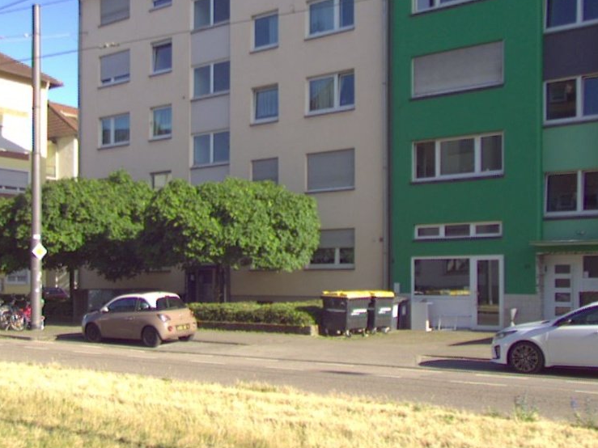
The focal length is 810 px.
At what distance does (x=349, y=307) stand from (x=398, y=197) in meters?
5.78

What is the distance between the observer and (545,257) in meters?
26.0

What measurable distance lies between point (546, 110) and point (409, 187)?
4.79m

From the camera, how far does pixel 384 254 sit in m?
28.4

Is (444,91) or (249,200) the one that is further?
(444,91)

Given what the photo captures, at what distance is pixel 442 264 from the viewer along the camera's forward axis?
31481mm

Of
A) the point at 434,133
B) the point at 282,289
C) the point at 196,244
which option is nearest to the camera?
the point at 196,244

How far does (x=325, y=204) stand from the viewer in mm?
29887

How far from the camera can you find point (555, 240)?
24697mm

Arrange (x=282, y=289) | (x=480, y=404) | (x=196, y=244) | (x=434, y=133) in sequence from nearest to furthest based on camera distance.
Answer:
1. (x=480, y=404)
2. (x=196, y=244)
3. (x=434, y=133)
4. (x=282, y=289)

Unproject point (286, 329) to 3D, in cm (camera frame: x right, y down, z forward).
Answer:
(-41, 313, 2453)

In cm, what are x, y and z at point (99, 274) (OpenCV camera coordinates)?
(-922, 226, 3636)

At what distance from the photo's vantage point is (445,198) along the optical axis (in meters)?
27.4

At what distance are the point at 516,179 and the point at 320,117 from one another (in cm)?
761

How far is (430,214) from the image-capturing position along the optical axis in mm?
27604

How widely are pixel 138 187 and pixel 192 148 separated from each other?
2.99 metres

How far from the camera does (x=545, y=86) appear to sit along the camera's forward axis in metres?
26.6

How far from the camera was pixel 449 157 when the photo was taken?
30.0 metres

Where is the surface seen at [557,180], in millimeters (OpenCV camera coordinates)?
(7885, -1263, 26366)

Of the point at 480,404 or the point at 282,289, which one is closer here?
the point at 480,404

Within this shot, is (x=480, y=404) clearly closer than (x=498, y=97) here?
Yes

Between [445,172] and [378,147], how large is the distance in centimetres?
279

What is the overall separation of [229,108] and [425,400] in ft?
76.6
